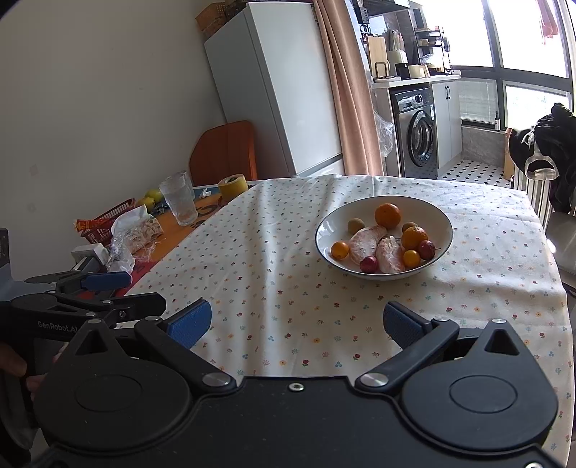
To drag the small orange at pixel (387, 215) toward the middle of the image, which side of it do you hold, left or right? left
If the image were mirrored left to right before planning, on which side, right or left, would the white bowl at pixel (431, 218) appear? left
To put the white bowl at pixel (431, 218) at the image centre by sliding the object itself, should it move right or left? left
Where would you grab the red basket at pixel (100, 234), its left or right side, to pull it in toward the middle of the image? right
